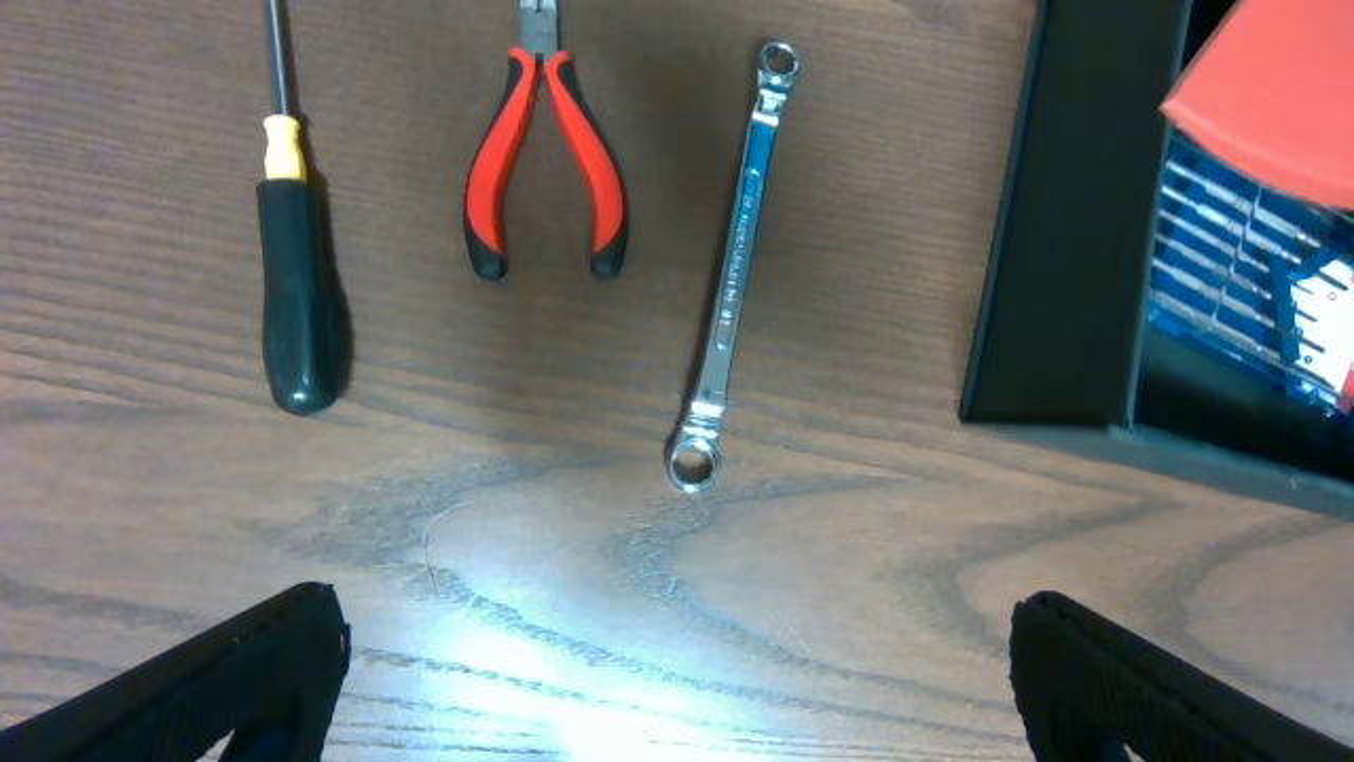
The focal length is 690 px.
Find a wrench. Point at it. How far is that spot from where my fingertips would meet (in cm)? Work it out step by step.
Where the fingertips would meet: pixel (675, 625), depth ≈ 9.5 cm
Wrench: pixel (692, 454), depth ≈ 24.6 cm
Ahead = object depth - fingertip depth = 24.6 - 9.5 = 15.1 cm
Right of the fingertips ≈ 0.5 cm
Down from the fingertips ≈ -0.8 cm
Straight-line distance = sqrt(ahead^2 + right^2 + down^2) = sqrt(15.1^2 + 0.5^2 + (-0.8)^2) = 15.1 cm
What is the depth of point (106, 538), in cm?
22.2
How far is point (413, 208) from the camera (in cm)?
24.1
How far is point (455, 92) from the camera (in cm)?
24.5
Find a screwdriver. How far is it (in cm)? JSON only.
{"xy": [303, 324], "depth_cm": 21.5}
